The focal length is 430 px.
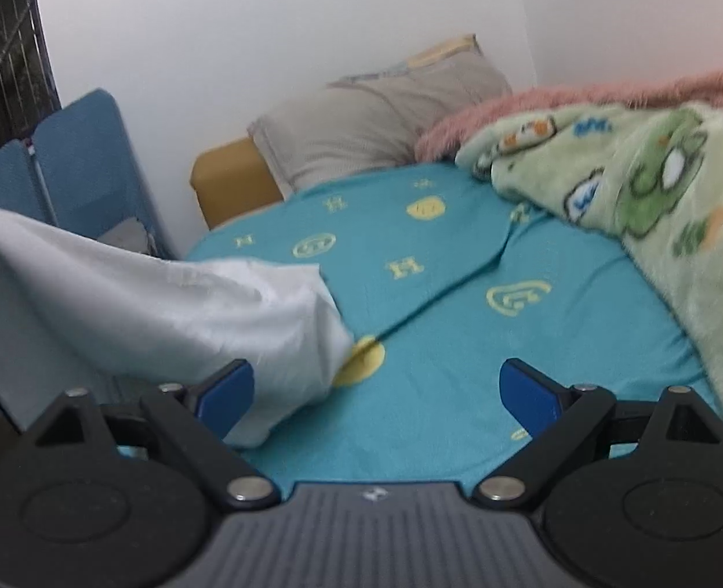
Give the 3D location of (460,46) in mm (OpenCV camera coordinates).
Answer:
(280, -700, 1063)

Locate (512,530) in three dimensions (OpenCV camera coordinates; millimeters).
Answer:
(20, 32, 49)

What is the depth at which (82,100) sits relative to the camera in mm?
1082

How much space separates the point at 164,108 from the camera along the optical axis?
1.150 meters

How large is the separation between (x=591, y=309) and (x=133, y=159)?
4.402 ft

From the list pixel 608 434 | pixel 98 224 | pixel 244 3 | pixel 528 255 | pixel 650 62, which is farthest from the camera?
pixel 98 224

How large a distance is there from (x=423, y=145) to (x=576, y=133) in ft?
1.545

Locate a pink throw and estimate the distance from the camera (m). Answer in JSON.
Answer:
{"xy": [601, 100], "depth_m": 0.594}

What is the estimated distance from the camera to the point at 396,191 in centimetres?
85.9

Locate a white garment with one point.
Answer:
[149,308]

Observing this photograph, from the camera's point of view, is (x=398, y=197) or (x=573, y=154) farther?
(x=398, y=197)

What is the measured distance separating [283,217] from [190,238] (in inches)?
23.16

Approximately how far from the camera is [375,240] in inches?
26.09

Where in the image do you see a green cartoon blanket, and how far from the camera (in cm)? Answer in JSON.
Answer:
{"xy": [718, 227], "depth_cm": 24.1}

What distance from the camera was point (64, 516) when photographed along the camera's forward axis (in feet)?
0.146

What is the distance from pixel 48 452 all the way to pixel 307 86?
4.156 feet

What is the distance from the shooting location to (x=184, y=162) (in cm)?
122.9

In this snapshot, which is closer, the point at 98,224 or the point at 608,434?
the point at 608,434

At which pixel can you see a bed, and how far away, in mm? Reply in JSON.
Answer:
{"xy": [429, 308], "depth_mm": 465}

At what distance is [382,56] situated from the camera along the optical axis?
44.31 inches

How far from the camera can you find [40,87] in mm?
1103
